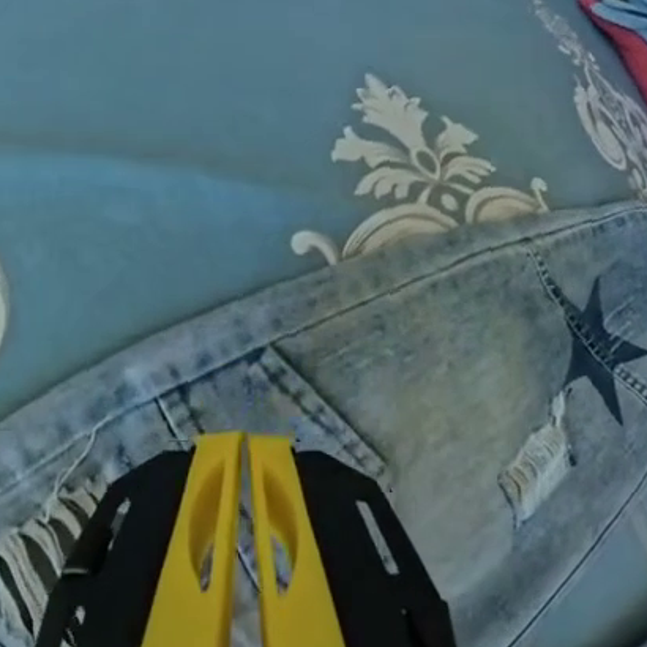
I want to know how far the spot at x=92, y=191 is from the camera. around 21.2 centimetres
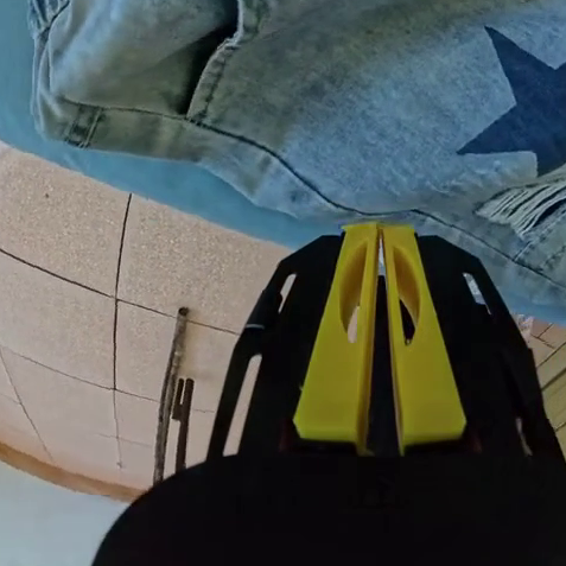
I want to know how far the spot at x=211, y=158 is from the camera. around 23.7 centimetres
